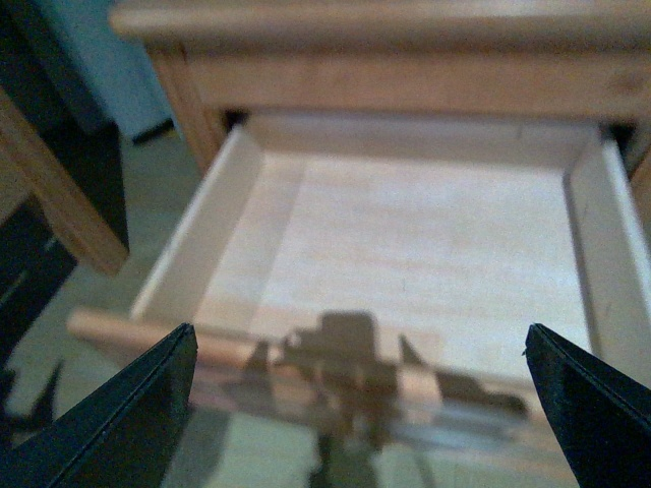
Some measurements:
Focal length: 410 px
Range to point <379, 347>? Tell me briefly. In this image, the depth of point <379, 347> is roughly 13.4 in.
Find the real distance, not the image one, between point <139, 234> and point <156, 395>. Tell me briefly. Point <139, 234> and point <156, 395> are 34.1 in apart.
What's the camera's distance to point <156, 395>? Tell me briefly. From the viewpoint of this photo, point <156, 395> is 3.2 in away.
